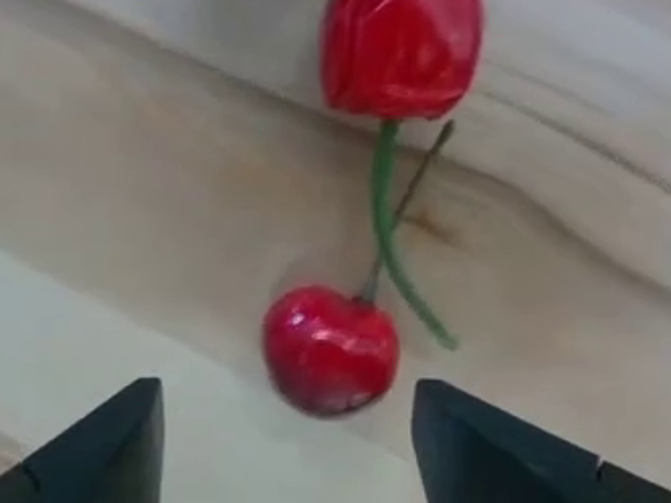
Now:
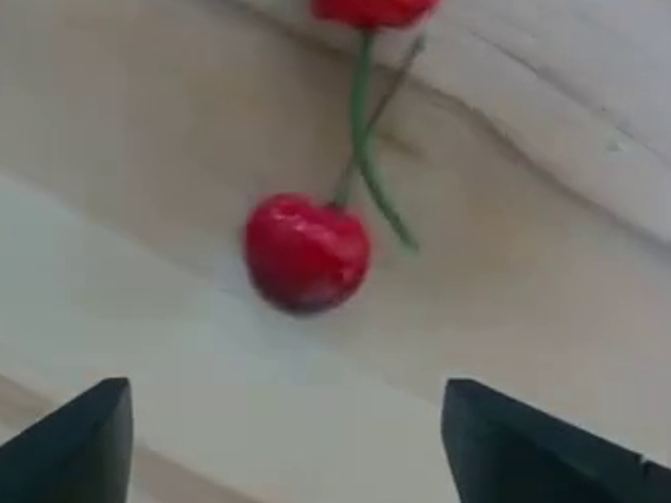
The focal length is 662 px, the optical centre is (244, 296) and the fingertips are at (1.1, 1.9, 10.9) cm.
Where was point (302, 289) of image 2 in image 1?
[322, 392]
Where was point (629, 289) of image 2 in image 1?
out of view
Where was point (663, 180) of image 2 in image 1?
out of view
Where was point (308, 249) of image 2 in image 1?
[329, 352]
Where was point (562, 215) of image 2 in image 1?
[626, 302]
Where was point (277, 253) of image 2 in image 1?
[296, 355]
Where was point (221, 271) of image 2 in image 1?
[244, 365]
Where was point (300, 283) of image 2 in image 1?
[320, 386]
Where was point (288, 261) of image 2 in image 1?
[307, 364]
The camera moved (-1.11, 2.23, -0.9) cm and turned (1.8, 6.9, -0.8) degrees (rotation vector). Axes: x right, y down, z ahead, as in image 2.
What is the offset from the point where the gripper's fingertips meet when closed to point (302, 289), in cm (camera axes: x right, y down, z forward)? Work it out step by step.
In image 1: (322, 392)
Lens distortion: small
With the camera's turn undone = (322, 392) rotated by (-1.8, -6.9, 0.8) degrees = (241, 413)
Parallax in y = 413 − 289 = 124 px
Pixels from centre = 413 − 296 = 117 px
Depth = (focal length × move down − pixels from centre × move ahead) ÷ parallax = (662 × 2.23 − 117 × (-0.9)) ÷ 124 = (1476.26 − (-105.3)) ÷ 124 = 1581.56 ÷ 124 = 12.8 cm
Right of the camera = (x − centre x) × depth ÷ focal length = (302 − 244) × 12.8 ÷ 662 = 1.1 cm
Down from the camera = (y − centre y) × depth ÷ focal length = (289 − 296) × 12.8 ÷ 662 = -0.1 cm
Offset = (right, down, depth) − fingertips = (1.1, -0.1, 12.8) − (1.1, 1.9, 10.9) = (0.0, -2.0, 1.9) cm
Would closing now pinch that exact spot? no
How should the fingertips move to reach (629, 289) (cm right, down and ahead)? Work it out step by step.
In image 1: out of view, so can't triangulate
Depth by eye ≈ 13.9 cm
Right of the camera = (x − centre x) × depth ÷ focal length = (629 − 244) × 13.9 ÷ 662 = 8.1 cm
Down from the camera = (y − centre y) × depth ÷ focal length = (289 − 296) × 13.9 ÷ 662 = -0.1 cm
Offset = (right, down, depth) − fingertips = (8.1, -0.1, 13.9) − (1.1, 1.9, 10.9) = (7.0, -2.0, 3.0) cm
Would closing now pinch that exact spot? no
